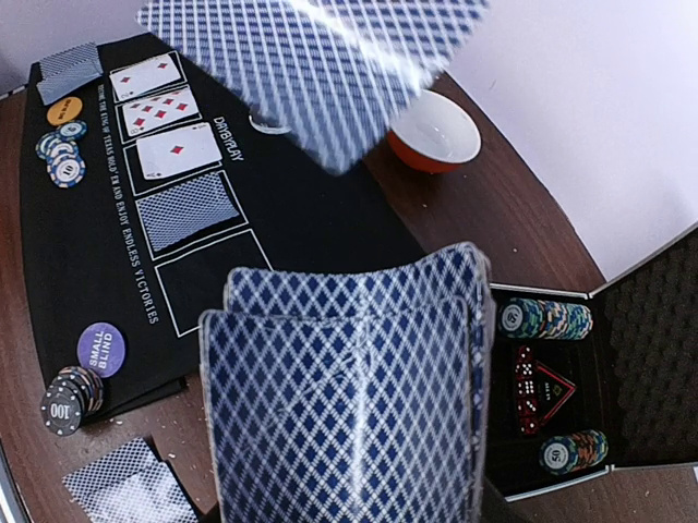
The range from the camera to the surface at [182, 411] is 0.253 m.
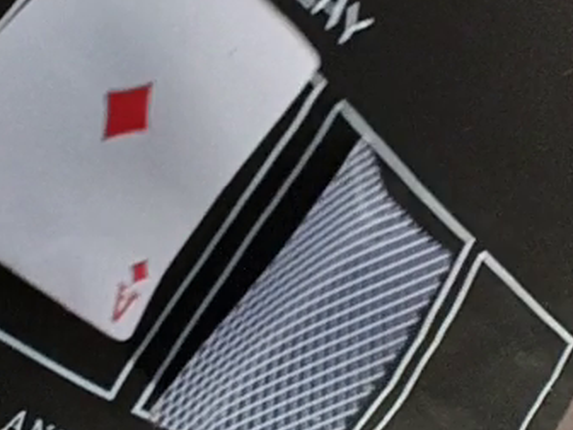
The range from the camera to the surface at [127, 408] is 0.129 m.
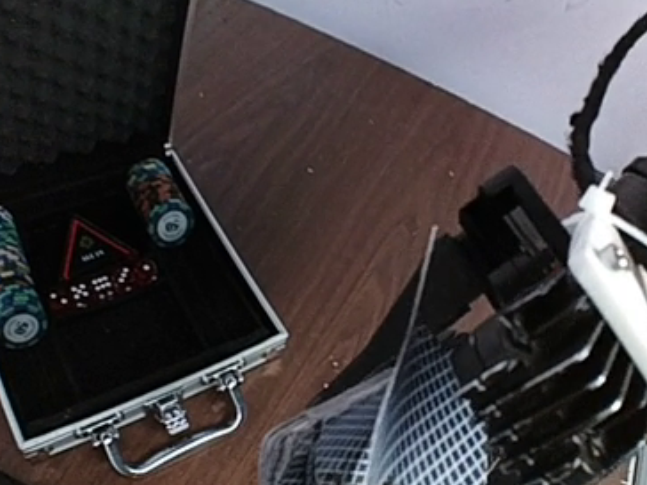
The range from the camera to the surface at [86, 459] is 0.367 m.
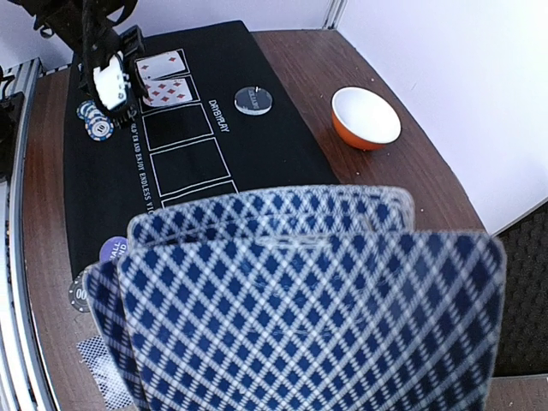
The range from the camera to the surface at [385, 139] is 0.421 m.
